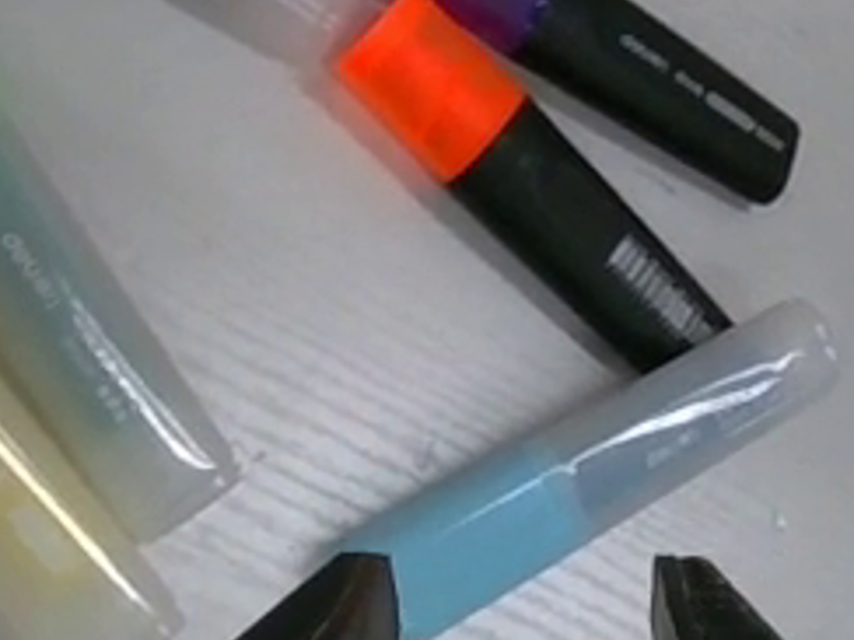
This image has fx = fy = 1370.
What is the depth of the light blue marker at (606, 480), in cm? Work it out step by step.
Physical size ~ 2.4 cm
Edge pixels: (567, 415), (628, 517)
Size in the image = sqrt((628 - 567)**2 + (517 - 415)**2) = 119 px
Depth = focal length * physical size / size in the image = 1370 * 2.4 / 119 = 27.6 cm
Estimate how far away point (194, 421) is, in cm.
23.8
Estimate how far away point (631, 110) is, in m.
0.30
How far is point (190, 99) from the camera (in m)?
0.26
